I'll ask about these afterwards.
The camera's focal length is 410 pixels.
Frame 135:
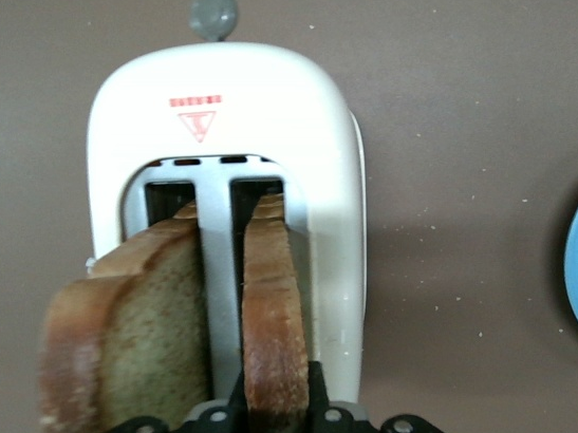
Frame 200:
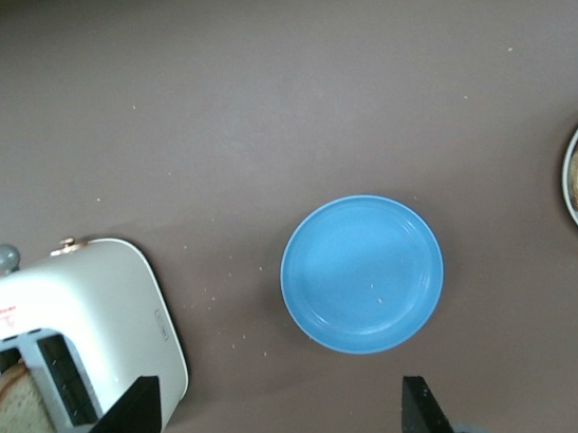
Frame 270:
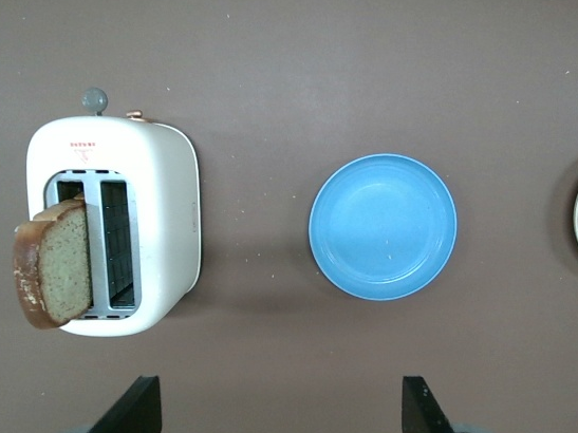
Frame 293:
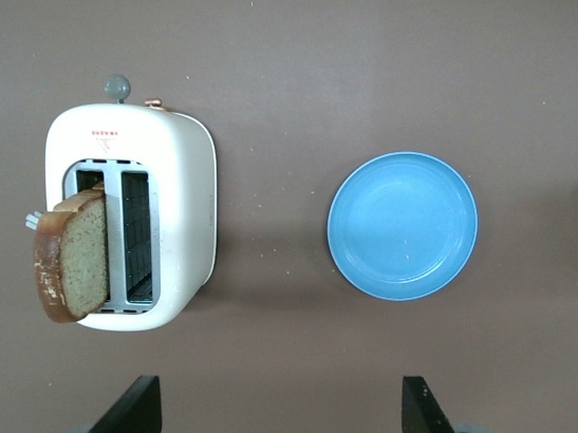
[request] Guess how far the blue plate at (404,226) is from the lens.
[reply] ~54.6 cm
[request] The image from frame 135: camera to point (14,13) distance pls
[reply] ~37.3 cm
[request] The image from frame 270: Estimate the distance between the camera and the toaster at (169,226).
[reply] ~42.9 cm
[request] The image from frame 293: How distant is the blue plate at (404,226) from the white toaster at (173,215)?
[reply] ~30.5 cm
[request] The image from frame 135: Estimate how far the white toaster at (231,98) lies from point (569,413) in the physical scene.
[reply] ~36.9 cm
